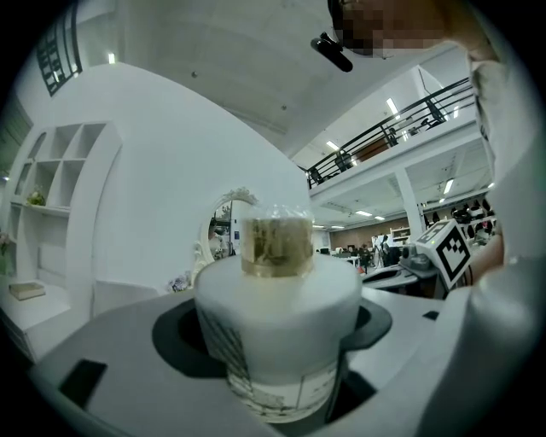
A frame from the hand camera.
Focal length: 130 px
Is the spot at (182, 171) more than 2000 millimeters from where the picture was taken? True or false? False.
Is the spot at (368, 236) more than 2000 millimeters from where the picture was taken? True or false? True.
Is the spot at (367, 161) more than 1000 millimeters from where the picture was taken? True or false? True.
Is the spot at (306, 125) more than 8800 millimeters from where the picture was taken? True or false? False.
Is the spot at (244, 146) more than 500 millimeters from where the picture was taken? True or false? True.
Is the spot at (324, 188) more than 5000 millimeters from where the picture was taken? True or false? False.
